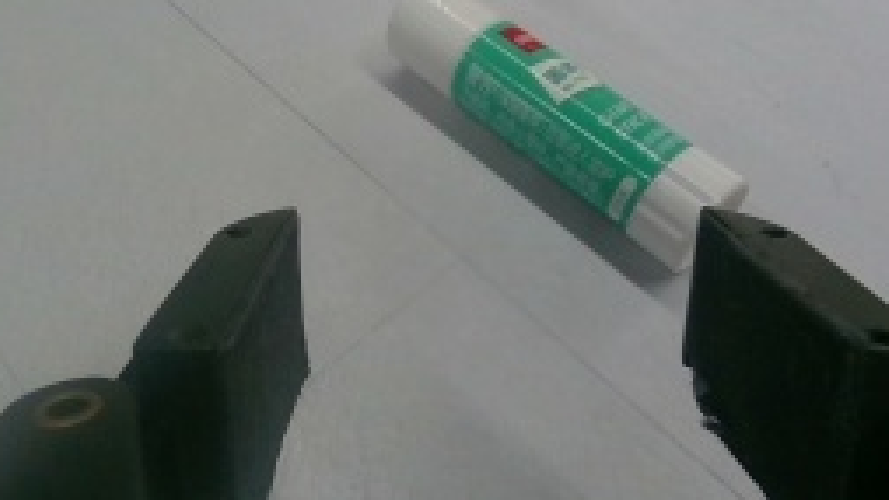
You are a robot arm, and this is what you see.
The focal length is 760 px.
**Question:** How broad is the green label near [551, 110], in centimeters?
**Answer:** ~2.3 centimeters.

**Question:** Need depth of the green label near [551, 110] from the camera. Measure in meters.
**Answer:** ~0.176 meters.

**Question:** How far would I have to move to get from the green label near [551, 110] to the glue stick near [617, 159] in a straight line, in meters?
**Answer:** ~0.020 meters.

